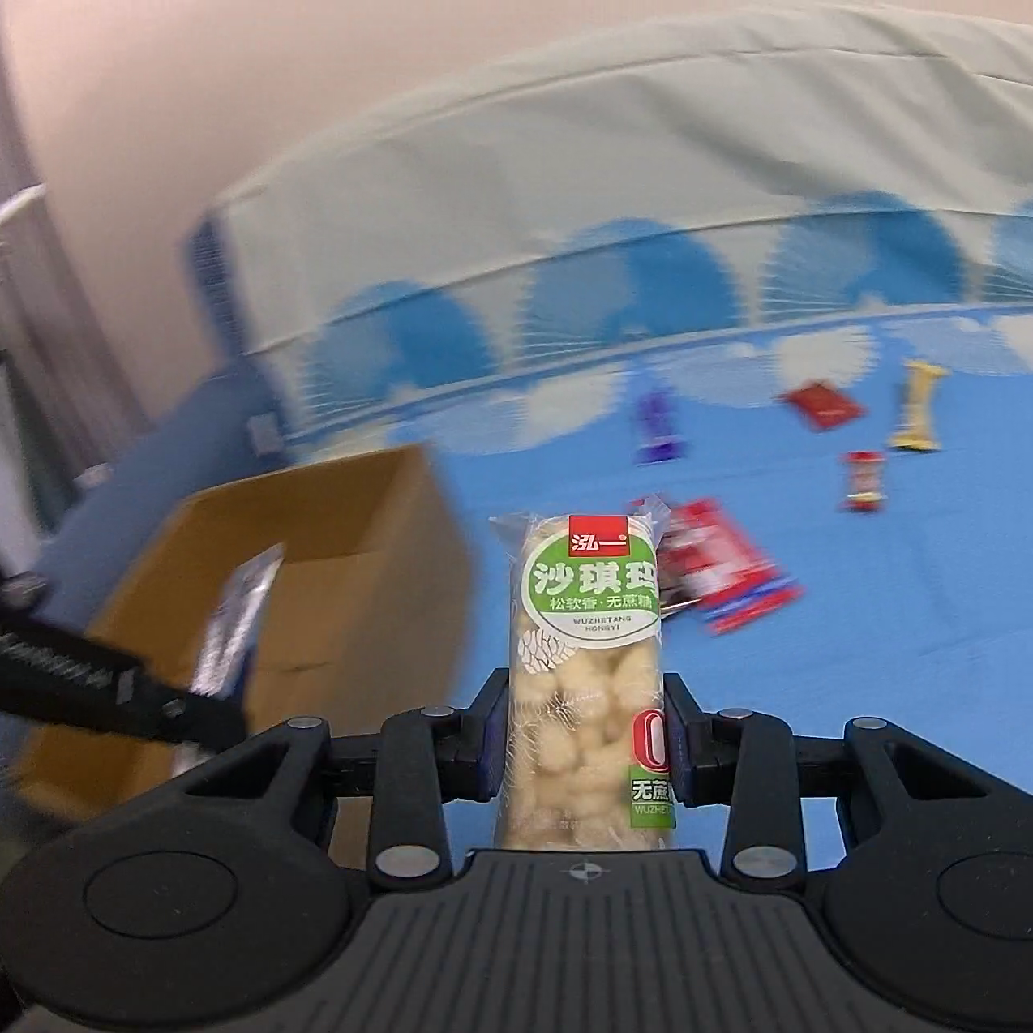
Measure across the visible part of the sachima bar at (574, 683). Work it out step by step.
True size ≈ 3.2 cm
Edge pixels: (511, 685), (661, 681)
Size in pixels = √((661 - 511)² + (685 - 681)²) = 150 px
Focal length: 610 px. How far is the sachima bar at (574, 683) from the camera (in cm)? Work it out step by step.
Distance = focal length × true size / size in pixels = 610 × 3.2 / 150 = 13.0 cm
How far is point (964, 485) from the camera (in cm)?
43.0
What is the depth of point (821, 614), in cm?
38.4
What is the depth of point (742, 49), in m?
0.496
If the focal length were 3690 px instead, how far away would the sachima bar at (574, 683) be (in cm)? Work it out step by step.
Distance = focal length × true size / size in pixels = 3690 × 3.2 / 150 = 78.7 cm
